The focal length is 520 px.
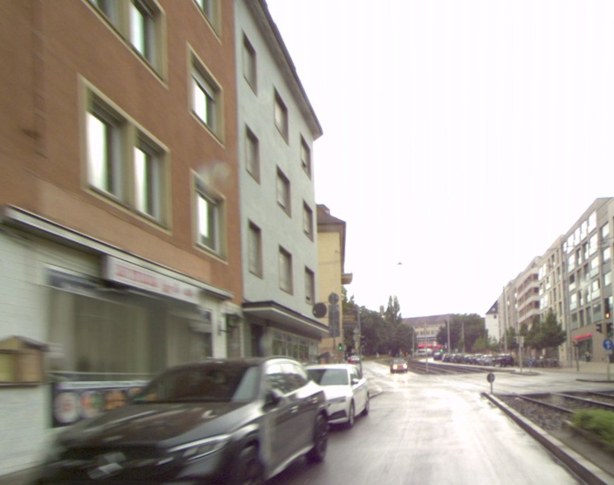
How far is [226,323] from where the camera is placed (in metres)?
16.2

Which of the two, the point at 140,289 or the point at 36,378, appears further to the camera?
the point at 140,289

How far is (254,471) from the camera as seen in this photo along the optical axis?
17.5 ft

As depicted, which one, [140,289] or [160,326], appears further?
[160,326]

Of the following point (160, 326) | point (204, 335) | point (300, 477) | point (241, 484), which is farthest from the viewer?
point (204, 335)

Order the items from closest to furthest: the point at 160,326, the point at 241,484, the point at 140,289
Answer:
the point at 241,484 → the point at 140,289 → the point at 160,326

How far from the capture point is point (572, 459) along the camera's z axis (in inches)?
243

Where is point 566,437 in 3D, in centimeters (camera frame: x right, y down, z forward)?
(431, 317, 761)

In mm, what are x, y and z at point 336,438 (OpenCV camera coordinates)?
(594, 4080, 10615)

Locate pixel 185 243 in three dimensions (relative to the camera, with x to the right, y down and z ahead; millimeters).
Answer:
(-2689, 150, 13731)

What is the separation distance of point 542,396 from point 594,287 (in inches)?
1966

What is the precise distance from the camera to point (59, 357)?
9.05 metres

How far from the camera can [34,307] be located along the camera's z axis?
876cm

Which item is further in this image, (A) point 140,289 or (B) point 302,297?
(B) point 302,297

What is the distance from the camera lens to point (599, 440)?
21.7 feet

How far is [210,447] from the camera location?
4781mm

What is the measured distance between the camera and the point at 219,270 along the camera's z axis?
15.3 metres

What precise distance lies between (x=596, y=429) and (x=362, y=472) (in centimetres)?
351

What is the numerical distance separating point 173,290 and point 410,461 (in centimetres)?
663

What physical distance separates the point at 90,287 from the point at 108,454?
5.80 metres

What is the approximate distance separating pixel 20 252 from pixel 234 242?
813 cm

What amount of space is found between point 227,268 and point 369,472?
31.4ft

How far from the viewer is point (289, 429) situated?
6504 millimetres
